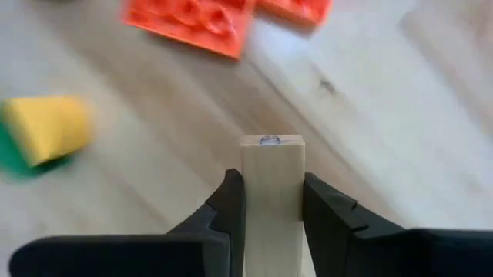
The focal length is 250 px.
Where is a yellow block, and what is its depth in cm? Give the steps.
Position in the image: (48, 124)
Opposite edges: (40, 98), (60, 156)
Size in pixels = sqrt((60 - 40)^2 + (156 - 98)^2) = 61 px
Actual size ≈ 3.6 cm
Depth = focal length * actual size / size in pixels = 250 * 3.6 / 61 = 14.8 cm
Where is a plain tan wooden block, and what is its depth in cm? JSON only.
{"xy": [273, 153], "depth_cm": 9.3}
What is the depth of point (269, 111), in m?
0.16
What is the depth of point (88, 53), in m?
0.16
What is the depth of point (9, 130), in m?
0.14
